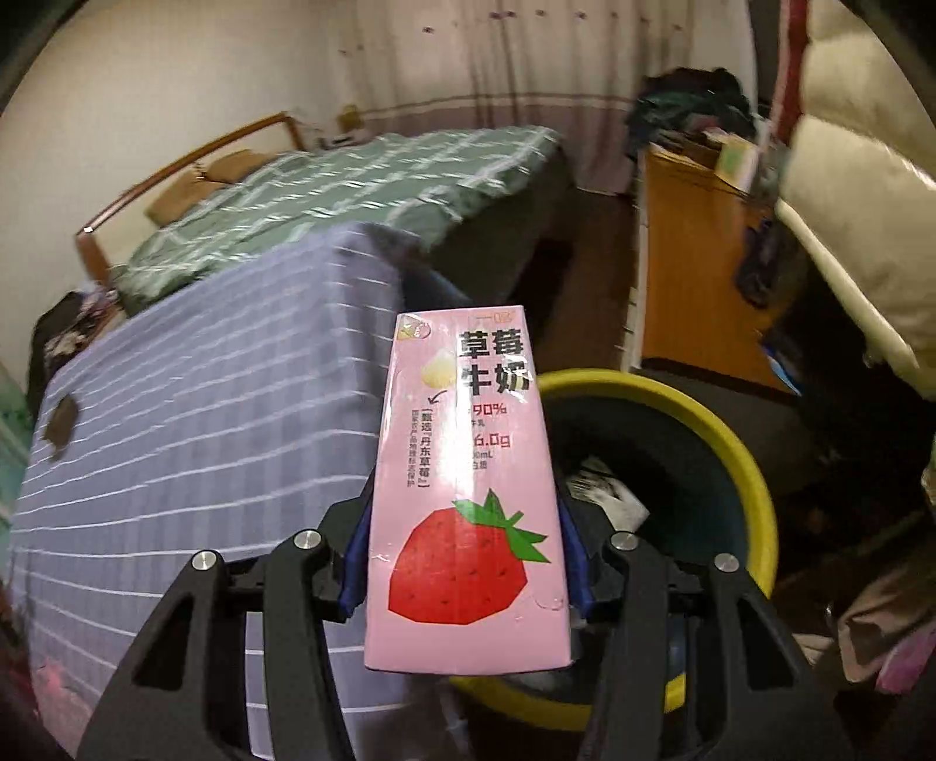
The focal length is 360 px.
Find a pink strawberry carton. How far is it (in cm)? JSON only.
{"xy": [466, 569], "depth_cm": 7.7}
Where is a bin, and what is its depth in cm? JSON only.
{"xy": [684, 463], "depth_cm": 23.9}
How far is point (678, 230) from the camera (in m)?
0.66
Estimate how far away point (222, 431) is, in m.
0.20
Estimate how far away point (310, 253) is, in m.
0.31
